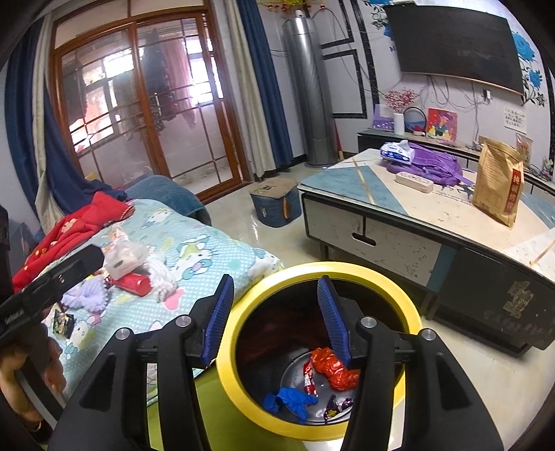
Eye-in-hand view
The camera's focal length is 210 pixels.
I'm checking: pixel column 105, row 293 further than 0.6 metres from the camera?
Answer: No.
In this image, is pixel column 161, row 152 over 2.7 metres away from the camera?
Answer: No.
Check: pixel column 416, row 140 nearer than 3 metres to camera?
Answer: Yes.
Work out how far pixel column 294, row 262 is from pixel column 105, row 293. (Unit: m) Roughly is fine. Tell me briefly.
Answer: approx 1.0 metres
